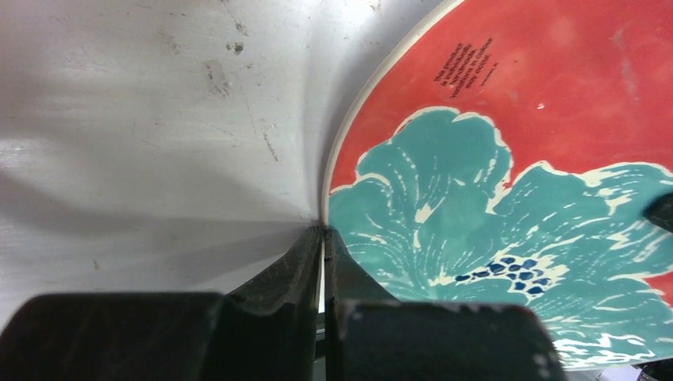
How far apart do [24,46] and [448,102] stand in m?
0.127

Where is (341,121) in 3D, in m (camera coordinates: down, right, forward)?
(-0.028, 0.003, 0.131)

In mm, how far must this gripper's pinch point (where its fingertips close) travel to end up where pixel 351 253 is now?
19

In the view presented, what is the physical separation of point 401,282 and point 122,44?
14.9 cm

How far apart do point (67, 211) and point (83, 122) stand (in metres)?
0.028

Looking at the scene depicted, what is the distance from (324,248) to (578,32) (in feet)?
0.395

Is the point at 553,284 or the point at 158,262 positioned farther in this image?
the point at 553,284

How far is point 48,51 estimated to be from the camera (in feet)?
0.274

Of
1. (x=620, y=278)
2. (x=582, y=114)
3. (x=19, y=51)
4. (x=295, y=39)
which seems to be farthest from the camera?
(x=620, y=278)

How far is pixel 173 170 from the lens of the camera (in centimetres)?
11.0

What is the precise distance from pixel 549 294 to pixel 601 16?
0.135m

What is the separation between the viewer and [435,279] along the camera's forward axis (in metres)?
0.178

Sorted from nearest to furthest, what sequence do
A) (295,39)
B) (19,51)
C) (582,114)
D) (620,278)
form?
(19,51) < (295,39) < (582,114) < (620,278)

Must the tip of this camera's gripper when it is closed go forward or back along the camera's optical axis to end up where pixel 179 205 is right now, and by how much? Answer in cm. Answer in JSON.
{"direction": "back", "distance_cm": 3.3}

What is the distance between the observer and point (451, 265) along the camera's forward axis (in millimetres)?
174

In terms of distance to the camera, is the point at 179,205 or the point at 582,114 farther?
the point at 582,114

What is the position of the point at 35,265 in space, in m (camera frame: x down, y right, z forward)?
(0.022, -0.092, 0.104)

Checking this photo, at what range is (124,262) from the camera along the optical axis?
11.7cm

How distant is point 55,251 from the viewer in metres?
0.105

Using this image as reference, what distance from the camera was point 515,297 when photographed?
0.184m

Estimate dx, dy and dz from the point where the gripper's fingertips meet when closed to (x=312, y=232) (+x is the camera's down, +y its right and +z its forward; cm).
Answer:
(-0.3, -0.3, -1.7)

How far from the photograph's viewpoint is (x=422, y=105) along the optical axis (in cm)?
12.9

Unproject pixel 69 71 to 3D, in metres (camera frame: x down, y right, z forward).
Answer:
(-0.032, -0.068, 0.087)

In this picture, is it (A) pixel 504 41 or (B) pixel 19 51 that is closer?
(B) pixel 19 51

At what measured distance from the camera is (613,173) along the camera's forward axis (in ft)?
0.496

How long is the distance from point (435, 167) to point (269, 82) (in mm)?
76

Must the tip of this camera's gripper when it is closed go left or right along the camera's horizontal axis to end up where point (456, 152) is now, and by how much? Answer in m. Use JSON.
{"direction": "right", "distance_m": 0.056}
